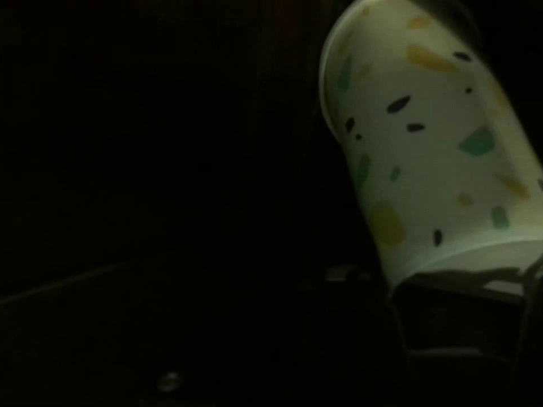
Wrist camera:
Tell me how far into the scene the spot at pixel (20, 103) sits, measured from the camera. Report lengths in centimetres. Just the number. 14.6
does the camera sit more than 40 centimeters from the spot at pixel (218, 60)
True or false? false
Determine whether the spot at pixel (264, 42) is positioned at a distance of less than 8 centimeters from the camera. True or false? false
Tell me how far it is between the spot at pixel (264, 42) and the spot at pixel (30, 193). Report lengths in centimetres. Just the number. 11.2
